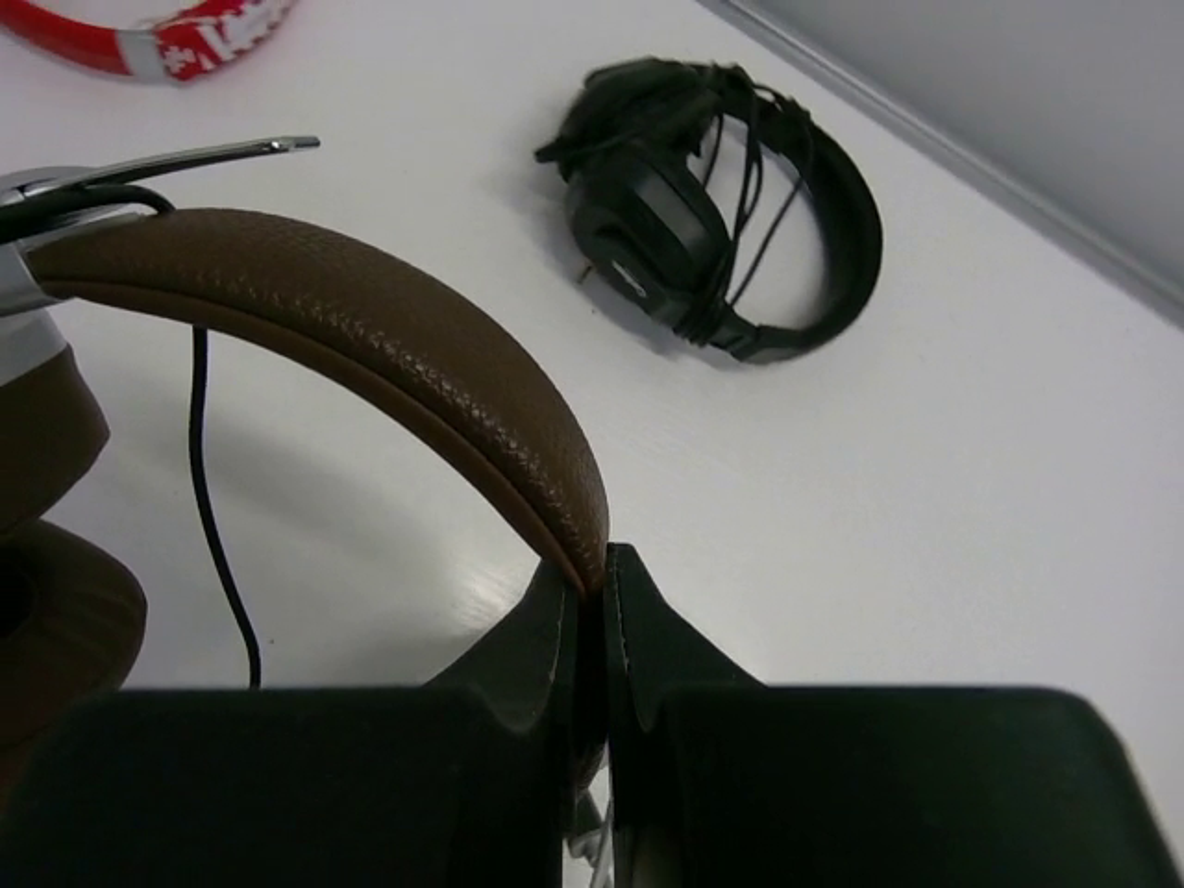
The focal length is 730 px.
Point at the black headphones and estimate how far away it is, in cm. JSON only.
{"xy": [648, 226], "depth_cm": 34.0}
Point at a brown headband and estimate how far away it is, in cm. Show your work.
Pixel: (302, 291)
Edges: (131, 224), (602, 488)
Apparent size = sqrt((602 - 131)^2 + (488 - 224)^2) = 540 px
True size ≈ 7.8 cm
Distance from the camera = focal length * true size / apparent size = 730 * 7.8 / 540 = 10.5 cm
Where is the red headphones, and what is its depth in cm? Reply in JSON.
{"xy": [208, 36], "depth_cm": 34.2}
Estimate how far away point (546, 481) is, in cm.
10.8
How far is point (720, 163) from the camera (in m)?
0.437
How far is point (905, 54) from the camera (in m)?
0.498
